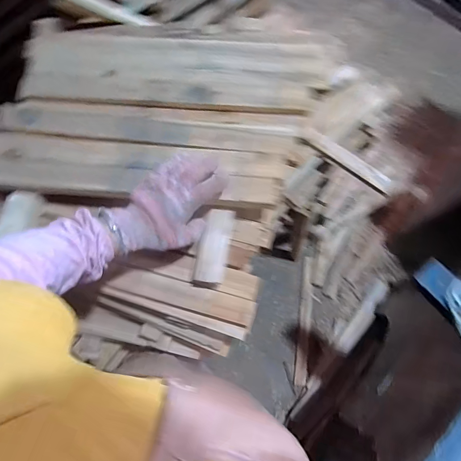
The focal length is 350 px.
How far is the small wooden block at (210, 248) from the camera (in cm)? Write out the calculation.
Opposite edges: (219, 209), (206, 287)
Actual size ~ 13.1 cm
Size in pixels = sqrt((219 - 206)**2 + (287 - 209)**2) = 79 px
Depth = focal length * actual size / size in pixels = 350 * 13.1 / 79 = 58.0 cm
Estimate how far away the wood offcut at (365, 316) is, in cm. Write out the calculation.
Opposite edges: (386, 281), (341, 351)
Actual size ~ 31.7 cm
Size in pixels = sqrt((386 - 341)**2 + (351 - 281)**2) = 83 px
Depth = focal length * actual size / size in pixels = 350 * 31.7 / 83 = 133.7 cm
